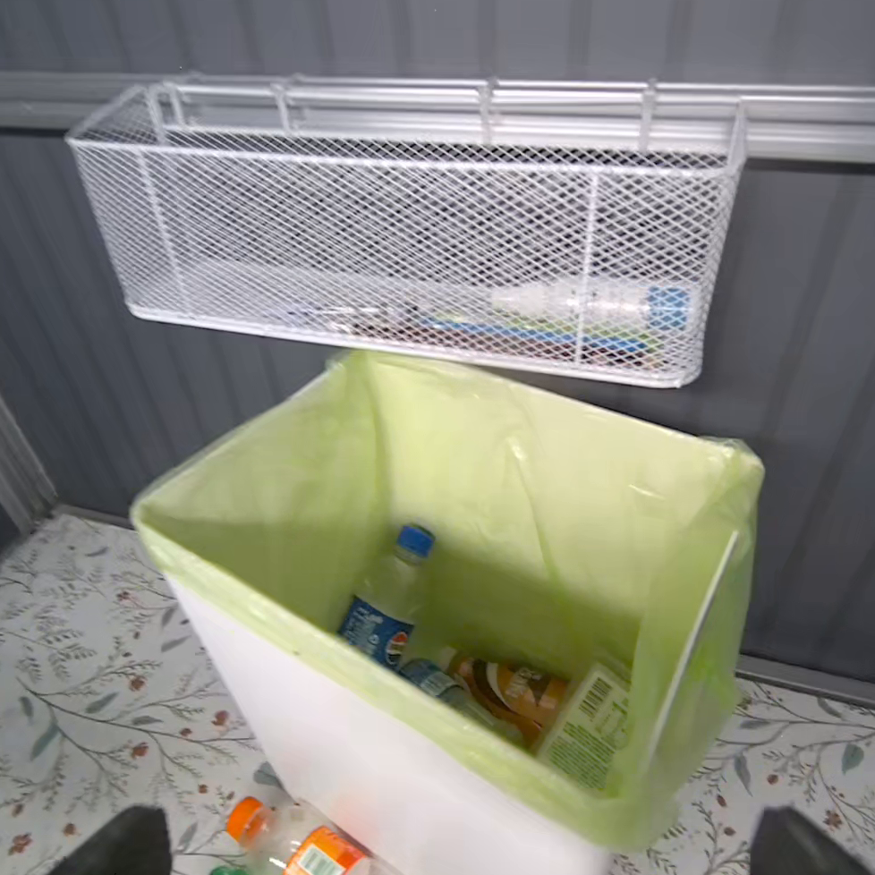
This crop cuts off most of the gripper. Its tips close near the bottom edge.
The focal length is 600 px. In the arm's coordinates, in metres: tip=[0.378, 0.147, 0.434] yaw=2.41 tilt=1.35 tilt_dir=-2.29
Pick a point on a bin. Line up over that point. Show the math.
Bin: at (590, 514)
Going straight down, the gripper lands: below the image
Gap right in the image ≈ 0.087 m
Gap up in the image ≈ 0.274 m
Image right, in the arm's axes = (cos(yaw), sin(yaw)) = (cos(2.41), sin(2.41)) = (-0.744, 0.668)
Image up, in the arm's axes = (-sin(yaw), cos(yaw)) = (-0.668, -0.744)
Move = gap right × image right + gap up × image up = 0.087 × (-0.744, 0.668) + 0.274 × (-0.668, -0.744) = (-0.248, -0.146) m
Goal = tip + move = (0.378, 0.147) + (-0.248, -0.146) = (0.130, 0.001) m
Length of the move = √((-0.248)² + (-0.146)²) = 0.288 m
Lined up before the move (within 0.02 m)? 0.288 ≥ 0.02, so no
